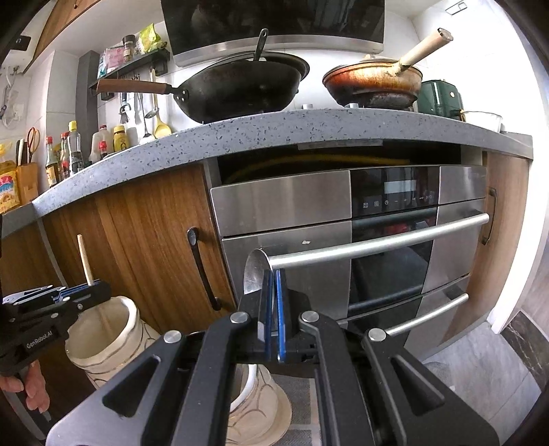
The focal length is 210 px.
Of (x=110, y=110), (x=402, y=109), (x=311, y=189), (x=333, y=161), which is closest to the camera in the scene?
(x=311, y=189)

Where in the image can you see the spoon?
(256, 274)

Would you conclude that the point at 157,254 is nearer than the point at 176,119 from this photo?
Yes

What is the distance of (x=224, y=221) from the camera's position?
0.982 ft

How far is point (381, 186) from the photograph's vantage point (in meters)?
0.29

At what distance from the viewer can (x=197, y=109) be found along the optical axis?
435 millimetres

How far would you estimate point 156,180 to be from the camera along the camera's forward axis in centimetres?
27.3

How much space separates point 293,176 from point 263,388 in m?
0.25

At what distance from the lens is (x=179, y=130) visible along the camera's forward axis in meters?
0.75

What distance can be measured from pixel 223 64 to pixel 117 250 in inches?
16.60

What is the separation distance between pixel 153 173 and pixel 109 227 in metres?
0.14

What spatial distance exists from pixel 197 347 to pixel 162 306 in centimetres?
35.6

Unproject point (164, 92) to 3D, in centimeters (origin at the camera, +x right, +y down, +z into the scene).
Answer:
(-24.6, -30.3, 36.7)

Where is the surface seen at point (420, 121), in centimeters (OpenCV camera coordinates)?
(22.1, -15.5, 22.9)

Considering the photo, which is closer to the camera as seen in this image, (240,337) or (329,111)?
(240,337)

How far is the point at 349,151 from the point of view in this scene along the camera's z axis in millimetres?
381

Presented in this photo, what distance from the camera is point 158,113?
68.5 cm

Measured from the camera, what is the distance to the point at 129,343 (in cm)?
10.4
